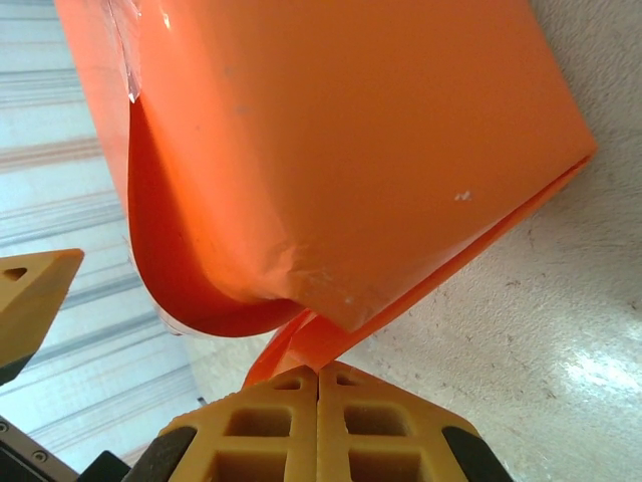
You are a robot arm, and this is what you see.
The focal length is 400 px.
* **the spot at x=398, y=183 depth (millimetres):** 62
* **the spot at x=493, y=199 depth (millimetres):** 68
* **the spot at x=345, y=307 depth (millimetres):** 63
* **the spot at x=494, y=298 depth (millimetres):** 111
* **the spot at x=476, y=295 depth (millimetres):** 116
